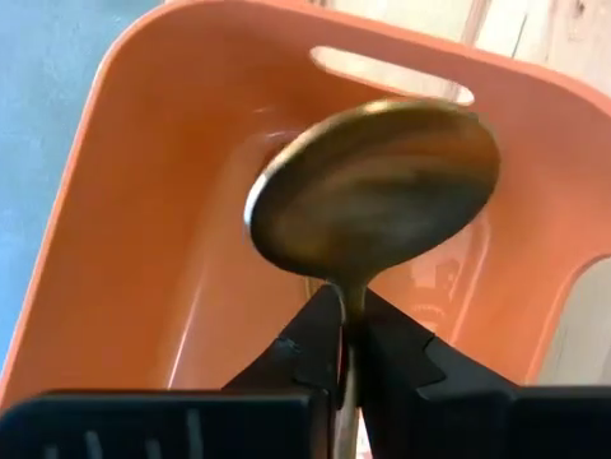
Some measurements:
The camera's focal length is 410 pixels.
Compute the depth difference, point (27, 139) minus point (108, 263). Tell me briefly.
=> Around 1089 mm deeper.
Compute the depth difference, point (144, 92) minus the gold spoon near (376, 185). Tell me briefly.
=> Around 38 mm deeper.
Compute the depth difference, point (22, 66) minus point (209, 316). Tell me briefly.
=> Around 1046 mm deeper.
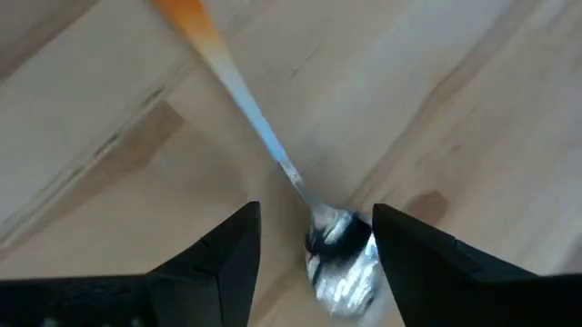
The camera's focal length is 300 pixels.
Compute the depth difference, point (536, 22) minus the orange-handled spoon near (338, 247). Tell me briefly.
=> Around 28 mm deeper.
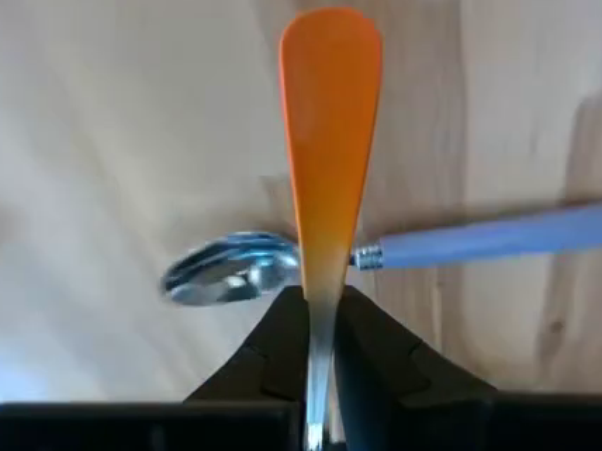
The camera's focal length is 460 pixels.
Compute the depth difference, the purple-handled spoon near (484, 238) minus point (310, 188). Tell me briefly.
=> Around 83 mm deeper.
